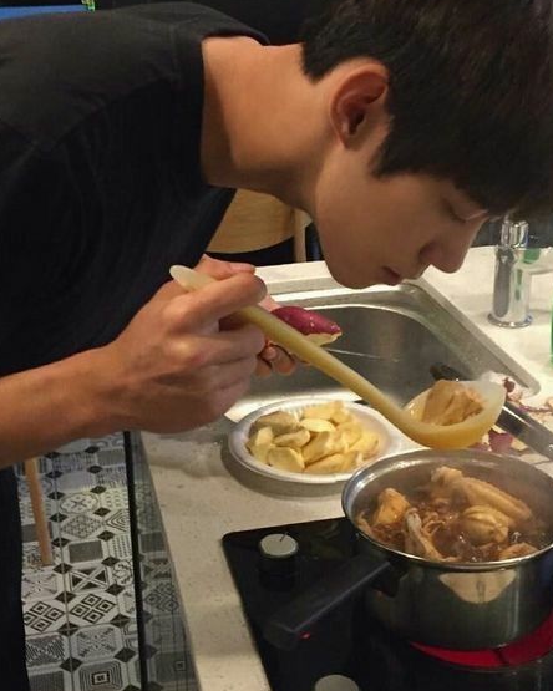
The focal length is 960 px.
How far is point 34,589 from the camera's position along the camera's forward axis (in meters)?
2.23

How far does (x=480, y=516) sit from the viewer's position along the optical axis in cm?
90

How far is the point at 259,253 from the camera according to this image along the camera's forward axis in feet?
9.53

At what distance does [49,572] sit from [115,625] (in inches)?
10.5

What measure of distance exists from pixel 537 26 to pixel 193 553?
1.92ft

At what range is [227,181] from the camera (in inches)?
36.0

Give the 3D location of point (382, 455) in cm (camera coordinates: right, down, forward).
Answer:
(13, 13, 117)

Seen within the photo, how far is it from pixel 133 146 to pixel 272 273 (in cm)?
91

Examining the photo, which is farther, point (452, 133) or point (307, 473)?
point (307, 473)

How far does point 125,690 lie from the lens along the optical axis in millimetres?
1941

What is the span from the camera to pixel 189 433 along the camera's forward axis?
1.19 m

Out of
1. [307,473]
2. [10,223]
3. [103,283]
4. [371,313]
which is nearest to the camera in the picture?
[10,223]

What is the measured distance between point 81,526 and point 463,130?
1.92 m

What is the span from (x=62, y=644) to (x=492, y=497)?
1.41 metres

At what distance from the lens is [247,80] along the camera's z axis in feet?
2.78

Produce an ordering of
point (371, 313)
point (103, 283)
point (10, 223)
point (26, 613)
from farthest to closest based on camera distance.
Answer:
point (26, 613) → point (371, 313) → point (103, 283) → point (10, 223)

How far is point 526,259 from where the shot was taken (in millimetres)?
1496

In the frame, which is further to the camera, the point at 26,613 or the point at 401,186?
the point at 26,613

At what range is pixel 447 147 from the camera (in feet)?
2.55

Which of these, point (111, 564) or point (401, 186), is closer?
point (401, 186)

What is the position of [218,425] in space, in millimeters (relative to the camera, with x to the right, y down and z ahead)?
(-74, 101, 1224)

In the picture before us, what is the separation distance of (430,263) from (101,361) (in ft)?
1.06

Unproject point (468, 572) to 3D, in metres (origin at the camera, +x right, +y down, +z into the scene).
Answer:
(0.15, 0.18, 0.79)
